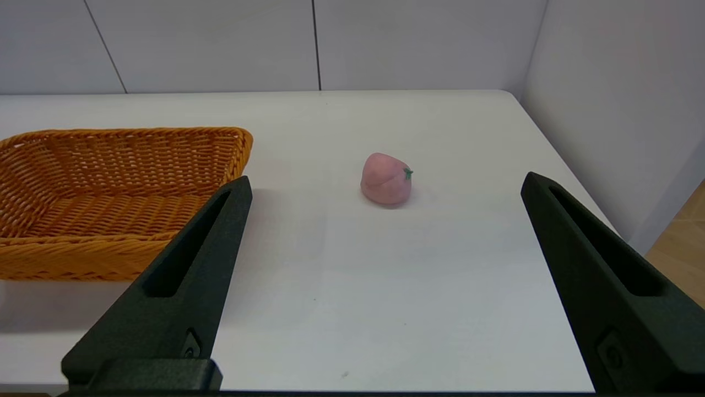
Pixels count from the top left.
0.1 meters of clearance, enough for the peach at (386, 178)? yes
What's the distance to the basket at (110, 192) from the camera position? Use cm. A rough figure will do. 42
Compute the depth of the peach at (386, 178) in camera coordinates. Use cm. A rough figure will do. 37
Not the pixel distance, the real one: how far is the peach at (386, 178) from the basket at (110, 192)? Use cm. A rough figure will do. 33
